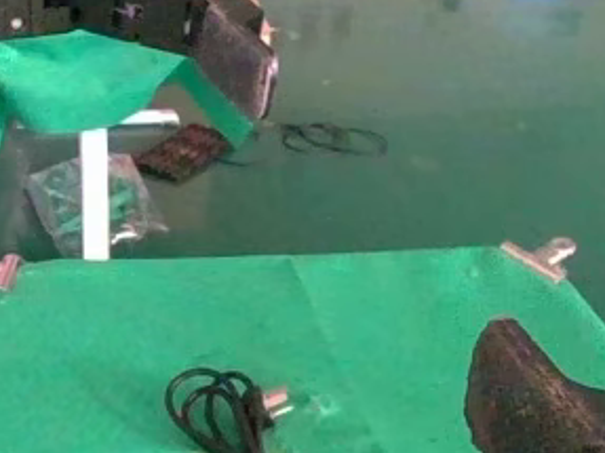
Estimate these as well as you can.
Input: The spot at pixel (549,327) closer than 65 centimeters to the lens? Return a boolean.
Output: False
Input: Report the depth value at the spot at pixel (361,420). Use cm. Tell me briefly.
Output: Depth: 78.1 centimeters.
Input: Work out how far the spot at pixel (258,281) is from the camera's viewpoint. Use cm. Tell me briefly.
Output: 95.1 centimeters from the camera.
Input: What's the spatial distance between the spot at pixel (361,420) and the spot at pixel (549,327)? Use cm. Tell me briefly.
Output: ~24.2 centimeters
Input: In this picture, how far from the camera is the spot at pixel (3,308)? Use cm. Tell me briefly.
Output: 86.6 centimeters or so.
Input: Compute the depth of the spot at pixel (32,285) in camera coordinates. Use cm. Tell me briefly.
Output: Maybe 90.5 centimeters.
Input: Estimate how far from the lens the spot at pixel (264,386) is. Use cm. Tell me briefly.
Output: Maybe 80.8 centimeters.
